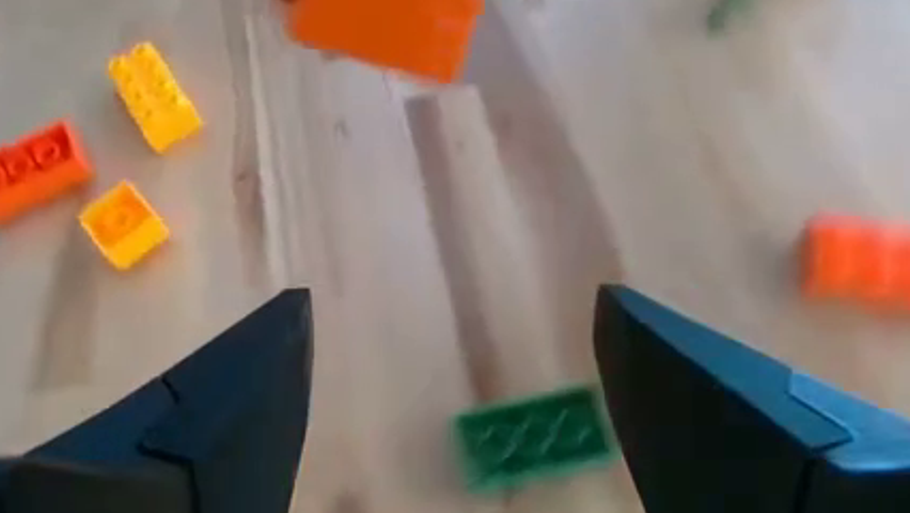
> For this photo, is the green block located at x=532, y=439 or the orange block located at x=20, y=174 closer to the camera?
the green block
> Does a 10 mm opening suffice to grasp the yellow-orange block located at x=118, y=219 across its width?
no
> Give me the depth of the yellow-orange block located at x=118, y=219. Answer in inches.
14.2 in
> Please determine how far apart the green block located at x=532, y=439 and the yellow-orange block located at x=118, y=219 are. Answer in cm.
23.3 cm
